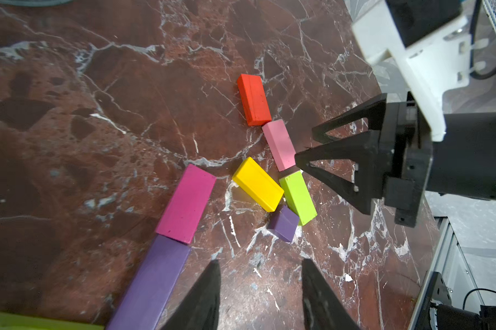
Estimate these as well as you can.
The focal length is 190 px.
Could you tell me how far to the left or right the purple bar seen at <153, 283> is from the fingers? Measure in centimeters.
From here, 8.0 cm left.
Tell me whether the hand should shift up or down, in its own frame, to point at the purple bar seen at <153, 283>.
It's down in the gripper's frame.
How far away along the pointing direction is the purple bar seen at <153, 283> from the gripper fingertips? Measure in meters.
Roughly 0.022 m ahead of the tips.
